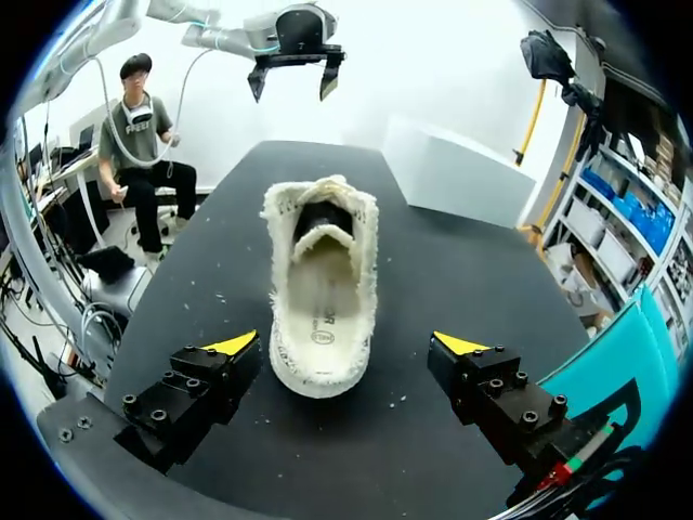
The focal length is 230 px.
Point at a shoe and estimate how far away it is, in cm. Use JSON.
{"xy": [299, 208], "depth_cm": 20.4}
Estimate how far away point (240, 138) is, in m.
1.379
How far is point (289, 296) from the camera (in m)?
0.170
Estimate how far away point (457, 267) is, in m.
0.298
